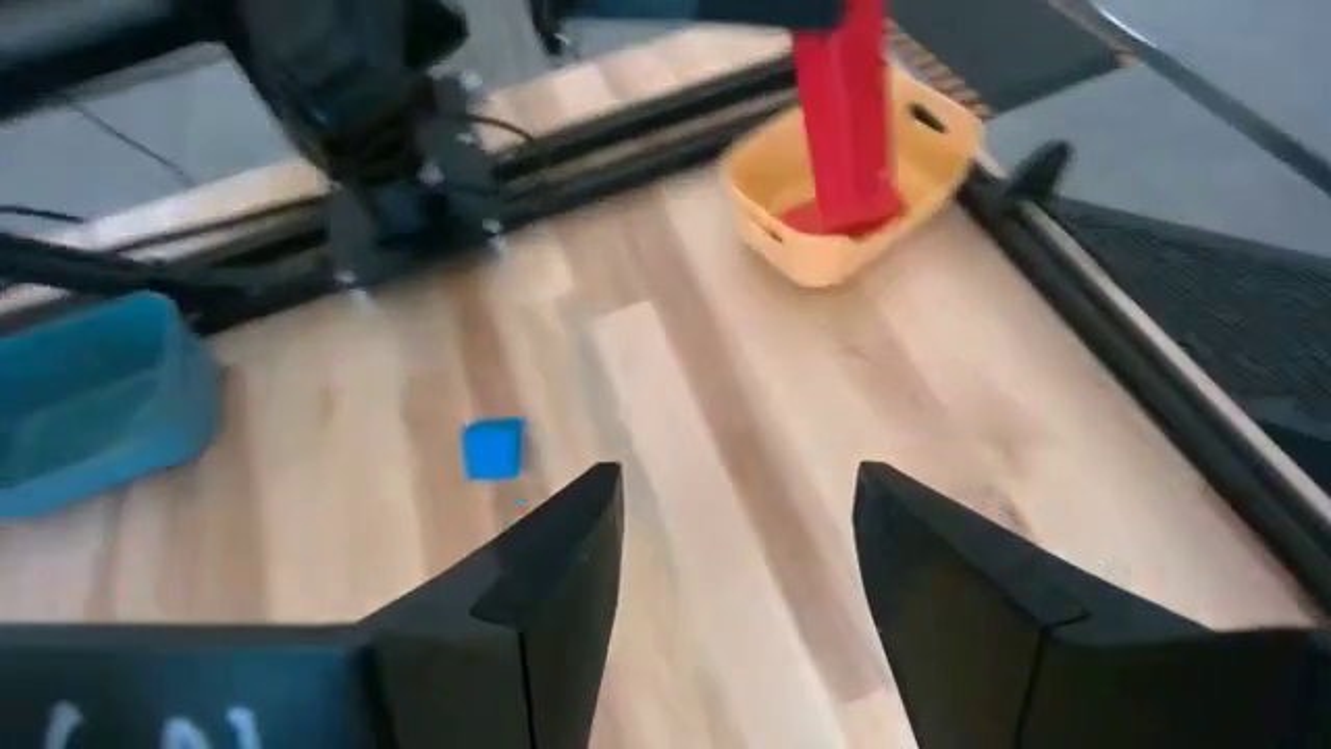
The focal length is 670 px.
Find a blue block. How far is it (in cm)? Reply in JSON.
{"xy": [491, 435], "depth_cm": 39.2}
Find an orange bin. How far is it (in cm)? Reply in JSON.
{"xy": [936, 125], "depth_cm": 45.3}
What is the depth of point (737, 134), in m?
0.514
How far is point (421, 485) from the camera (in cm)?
39.9
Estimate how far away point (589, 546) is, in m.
0.079
